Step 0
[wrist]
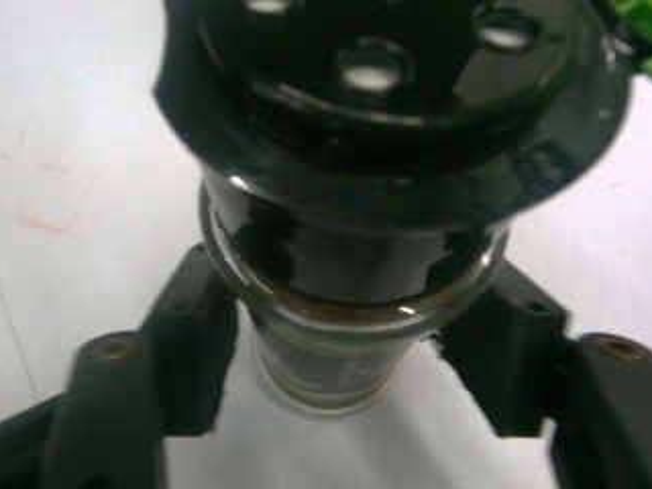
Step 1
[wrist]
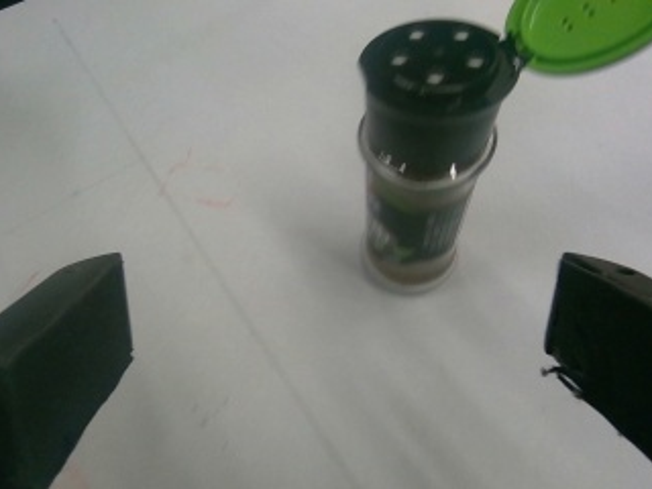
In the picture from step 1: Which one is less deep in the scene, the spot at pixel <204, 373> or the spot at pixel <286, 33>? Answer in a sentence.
The spot at pixel <204, 373> sits closer.
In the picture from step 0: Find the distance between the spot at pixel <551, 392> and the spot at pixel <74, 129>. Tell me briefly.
Straight line: 17.1 centimeters.
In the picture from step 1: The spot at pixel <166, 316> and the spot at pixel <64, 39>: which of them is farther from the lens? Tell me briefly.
The spot at pixel <64, 39>, by depth.
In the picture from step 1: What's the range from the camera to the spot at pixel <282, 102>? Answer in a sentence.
That's 26.6 centimeters.
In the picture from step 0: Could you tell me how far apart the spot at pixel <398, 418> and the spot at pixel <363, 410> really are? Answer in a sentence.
My estimate is 0.9 centimeters.
